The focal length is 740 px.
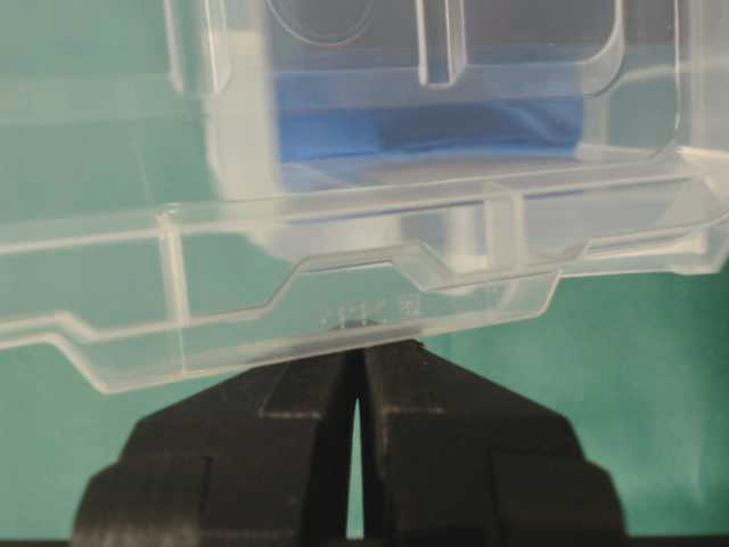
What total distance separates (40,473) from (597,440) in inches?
11.11

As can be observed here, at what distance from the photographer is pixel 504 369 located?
38.2cm

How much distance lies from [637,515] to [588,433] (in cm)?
6.1

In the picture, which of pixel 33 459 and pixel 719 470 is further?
pixel 719 470

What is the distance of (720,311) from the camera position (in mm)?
403

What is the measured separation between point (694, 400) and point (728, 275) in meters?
0.07

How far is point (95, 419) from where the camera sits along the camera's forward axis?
0.34m

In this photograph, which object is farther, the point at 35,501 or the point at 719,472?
the point at 719,472

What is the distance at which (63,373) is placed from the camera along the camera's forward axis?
333 millimetres

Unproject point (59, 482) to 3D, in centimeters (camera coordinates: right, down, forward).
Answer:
(-13.8, 9.2, 34.0)

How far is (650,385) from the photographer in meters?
0.40

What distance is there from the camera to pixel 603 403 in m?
0.40

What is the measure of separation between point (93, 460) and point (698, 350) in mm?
318

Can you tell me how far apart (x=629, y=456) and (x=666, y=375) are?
49mm

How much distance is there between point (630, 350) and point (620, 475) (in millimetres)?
72

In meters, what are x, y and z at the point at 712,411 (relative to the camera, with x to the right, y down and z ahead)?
(0.197, 0.072, 0.414)

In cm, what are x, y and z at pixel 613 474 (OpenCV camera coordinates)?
(14.0, 10.5, 40.8)

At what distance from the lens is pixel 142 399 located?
34.2 centimetres

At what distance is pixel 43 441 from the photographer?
336 millimetres

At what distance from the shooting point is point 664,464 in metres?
0.41
